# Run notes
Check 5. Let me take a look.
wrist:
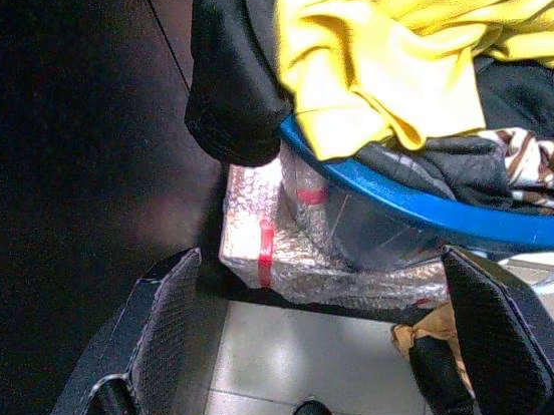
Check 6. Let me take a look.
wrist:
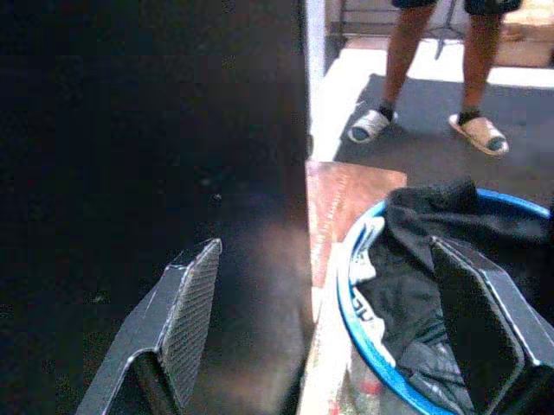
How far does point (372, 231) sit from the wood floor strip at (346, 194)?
73.6 cm.
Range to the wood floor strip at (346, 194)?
115.9 cm.
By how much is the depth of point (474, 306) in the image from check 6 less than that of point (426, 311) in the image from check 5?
53.1 cm.
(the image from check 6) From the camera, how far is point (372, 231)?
43.5 cm.
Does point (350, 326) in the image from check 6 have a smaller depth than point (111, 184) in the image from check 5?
No.
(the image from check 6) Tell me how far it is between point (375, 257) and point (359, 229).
4.2 cm.
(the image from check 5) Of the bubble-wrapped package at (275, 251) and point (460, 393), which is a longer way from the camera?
Point (460, 393).
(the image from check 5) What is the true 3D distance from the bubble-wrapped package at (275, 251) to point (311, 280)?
5.5 cm.
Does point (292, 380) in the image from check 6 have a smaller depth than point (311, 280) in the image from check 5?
No.
